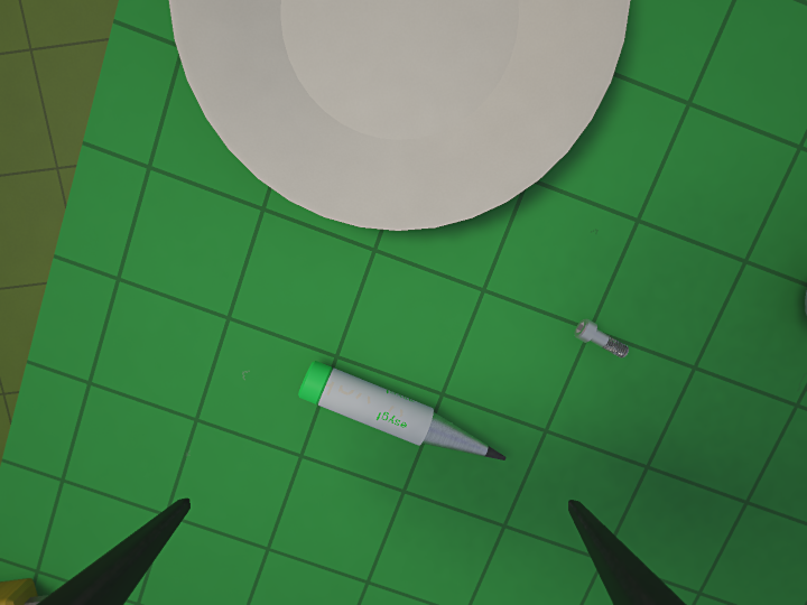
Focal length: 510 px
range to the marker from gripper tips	7.7 cm
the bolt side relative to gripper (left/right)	right
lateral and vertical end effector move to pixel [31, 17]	14.3 cm left, 15.3 cm up
